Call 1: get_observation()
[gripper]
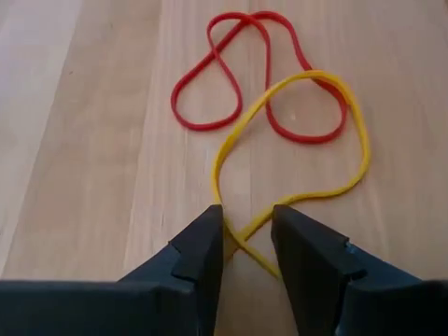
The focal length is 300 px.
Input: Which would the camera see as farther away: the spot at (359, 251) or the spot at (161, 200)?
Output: That would be the spot at (161, 200).
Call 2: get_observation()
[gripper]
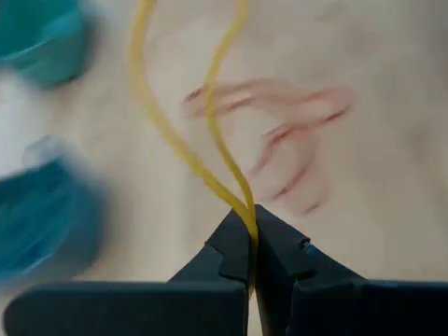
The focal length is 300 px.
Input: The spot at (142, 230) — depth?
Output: Roughly 25 centimeters.
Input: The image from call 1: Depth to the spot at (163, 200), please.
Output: Estimated at 11 centimeters.
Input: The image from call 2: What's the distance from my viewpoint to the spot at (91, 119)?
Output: Roughly 33 centimeters from the viewpoint.
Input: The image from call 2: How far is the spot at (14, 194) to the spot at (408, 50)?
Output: Estimated: 39 centimeters.
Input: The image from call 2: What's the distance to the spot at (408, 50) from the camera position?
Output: It's about 27 centimeters away.
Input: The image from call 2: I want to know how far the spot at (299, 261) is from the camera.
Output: Its depth is about 7 centimeters.
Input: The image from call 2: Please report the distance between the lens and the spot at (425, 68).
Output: Around 26 centimeters.
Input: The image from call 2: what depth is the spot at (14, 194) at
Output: Close to 28 centimeters.
